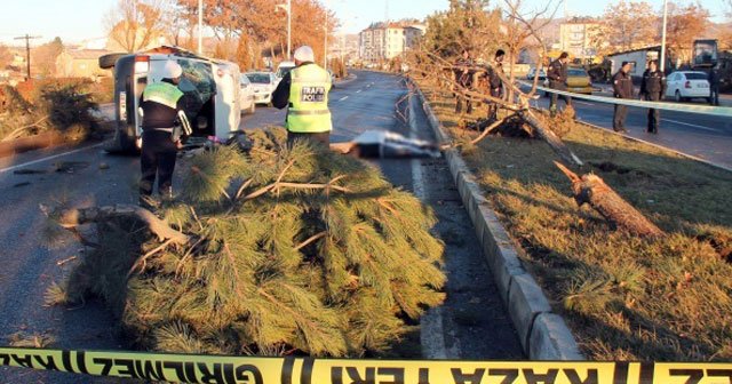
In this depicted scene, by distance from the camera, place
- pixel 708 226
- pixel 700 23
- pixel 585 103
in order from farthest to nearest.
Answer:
pixel 700 23 → pixel 585 103 → pixel 708 226

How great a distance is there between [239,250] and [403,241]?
1168 mm

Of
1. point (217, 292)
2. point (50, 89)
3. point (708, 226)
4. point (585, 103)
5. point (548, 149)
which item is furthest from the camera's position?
point (585, 103)

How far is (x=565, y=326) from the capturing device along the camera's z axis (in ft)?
13.0

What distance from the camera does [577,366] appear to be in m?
2.33

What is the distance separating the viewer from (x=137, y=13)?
44.5 metres

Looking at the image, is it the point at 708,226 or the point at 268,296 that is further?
the point at 708,226

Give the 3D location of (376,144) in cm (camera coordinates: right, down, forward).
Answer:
(4, -18, 266)

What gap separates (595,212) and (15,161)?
32.7 ft

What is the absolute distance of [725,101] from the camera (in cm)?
3153

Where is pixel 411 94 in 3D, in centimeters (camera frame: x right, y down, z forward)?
(62, -134, 958)

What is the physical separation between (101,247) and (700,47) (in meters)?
46.1

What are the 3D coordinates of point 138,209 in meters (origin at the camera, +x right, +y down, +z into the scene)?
(-1.50, 0.12, 4.61)

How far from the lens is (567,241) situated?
19.2 ft

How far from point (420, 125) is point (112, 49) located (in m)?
58.4

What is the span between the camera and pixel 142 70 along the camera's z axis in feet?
37.0

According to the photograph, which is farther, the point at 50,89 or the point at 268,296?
the point at 50,89

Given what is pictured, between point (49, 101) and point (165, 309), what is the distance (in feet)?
40.0

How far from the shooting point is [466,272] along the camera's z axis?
5867mm

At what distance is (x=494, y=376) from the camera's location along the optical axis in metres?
2.30

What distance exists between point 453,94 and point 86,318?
264 inches

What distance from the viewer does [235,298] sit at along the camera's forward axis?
3820 mm

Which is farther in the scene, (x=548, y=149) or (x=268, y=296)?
(x=548, y=149)
